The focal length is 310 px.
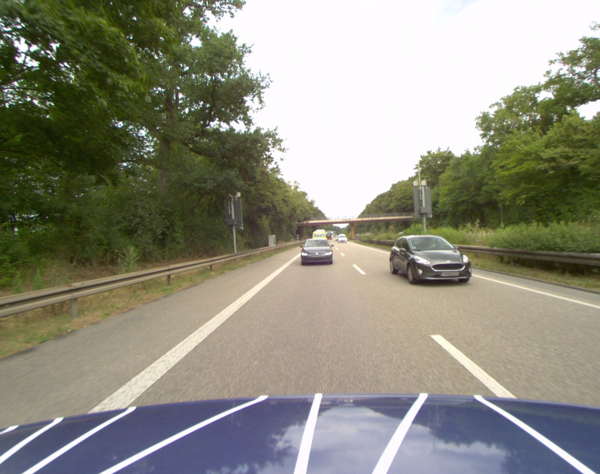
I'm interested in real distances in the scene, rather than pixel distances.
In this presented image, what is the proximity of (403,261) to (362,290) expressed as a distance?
2498mm

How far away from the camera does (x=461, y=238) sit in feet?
52.0

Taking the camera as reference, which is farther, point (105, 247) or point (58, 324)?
point (105, 247)

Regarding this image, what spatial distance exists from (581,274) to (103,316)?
12.9 meters

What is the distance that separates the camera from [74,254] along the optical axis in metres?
12.1

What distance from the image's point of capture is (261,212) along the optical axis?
3593cm

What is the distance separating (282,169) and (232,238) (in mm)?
15293

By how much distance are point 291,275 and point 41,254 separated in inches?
387

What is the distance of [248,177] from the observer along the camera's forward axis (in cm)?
2703

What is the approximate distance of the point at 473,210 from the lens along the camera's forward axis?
2055 inches

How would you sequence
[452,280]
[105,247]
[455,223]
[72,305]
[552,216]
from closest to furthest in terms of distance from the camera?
[72,305] → [452,280] → [105,247] → [552,216] → [455,223]

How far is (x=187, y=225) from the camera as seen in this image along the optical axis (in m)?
19.9

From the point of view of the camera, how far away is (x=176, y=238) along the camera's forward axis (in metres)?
18.3

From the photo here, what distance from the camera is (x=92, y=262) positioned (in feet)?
39.8

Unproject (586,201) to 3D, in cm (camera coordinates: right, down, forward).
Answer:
(2688, -329, 2746)

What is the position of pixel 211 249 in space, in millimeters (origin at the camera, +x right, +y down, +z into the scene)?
(-6540, 932, 23791)

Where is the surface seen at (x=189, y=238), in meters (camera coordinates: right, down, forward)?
(-6.97, 0.07, 20.35)

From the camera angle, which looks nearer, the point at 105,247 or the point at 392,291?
the point at 392,291

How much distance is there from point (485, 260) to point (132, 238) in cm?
1655

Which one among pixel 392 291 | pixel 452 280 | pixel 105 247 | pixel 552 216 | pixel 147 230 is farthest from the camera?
pixel 552 216

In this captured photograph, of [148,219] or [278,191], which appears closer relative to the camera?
[148,219]

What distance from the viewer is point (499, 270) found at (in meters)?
11.0

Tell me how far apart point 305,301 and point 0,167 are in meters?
9.45
